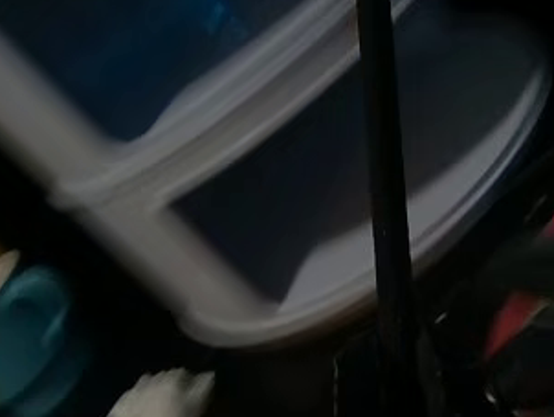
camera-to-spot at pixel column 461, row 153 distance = 36 cm.
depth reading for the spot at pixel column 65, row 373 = 46 cm.
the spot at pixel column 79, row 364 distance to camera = 46 cm.
